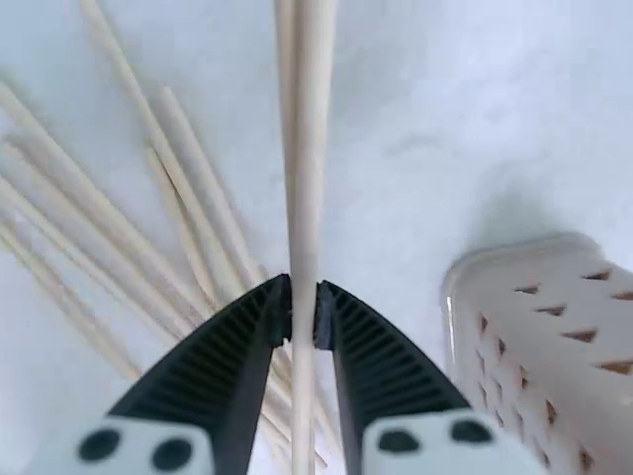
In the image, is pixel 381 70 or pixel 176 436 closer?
pixel 176 436

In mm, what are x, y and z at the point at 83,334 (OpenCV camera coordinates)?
(-103, 47, 204)

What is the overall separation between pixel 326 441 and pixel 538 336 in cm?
12.7

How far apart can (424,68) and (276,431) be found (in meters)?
0.183

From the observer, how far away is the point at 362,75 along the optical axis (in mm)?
181

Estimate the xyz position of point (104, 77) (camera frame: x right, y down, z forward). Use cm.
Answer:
(-7.8, -5.8, 17.1)

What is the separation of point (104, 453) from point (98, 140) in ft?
0.451

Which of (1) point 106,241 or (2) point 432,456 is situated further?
(1) point 106,241

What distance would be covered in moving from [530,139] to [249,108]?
12.1cm

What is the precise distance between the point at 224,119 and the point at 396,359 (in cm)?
12.2

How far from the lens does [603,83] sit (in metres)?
0.192

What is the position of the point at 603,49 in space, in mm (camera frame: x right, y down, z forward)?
(122, -75, 187)

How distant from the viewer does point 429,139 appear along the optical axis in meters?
0.191

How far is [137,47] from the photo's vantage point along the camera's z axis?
16.9 cm

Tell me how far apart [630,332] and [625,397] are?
0.031 metres

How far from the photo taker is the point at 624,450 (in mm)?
107

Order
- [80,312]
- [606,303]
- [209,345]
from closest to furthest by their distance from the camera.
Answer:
[209,345] → [606,303] → [80,312]

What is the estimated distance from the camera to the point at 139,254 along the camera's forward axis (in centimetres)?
19.4

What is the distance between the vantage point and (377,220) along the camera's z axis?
0.200m

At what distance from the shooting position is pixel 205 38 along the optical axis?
0.559 ft

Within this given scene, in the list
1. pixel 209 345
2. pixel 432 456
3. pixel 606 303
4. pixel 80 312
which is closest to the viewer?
pixel 432 456

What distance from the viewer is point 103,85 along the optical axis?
17.2 centimetres

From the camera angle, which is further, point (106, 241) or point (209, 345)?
point (106, 241)
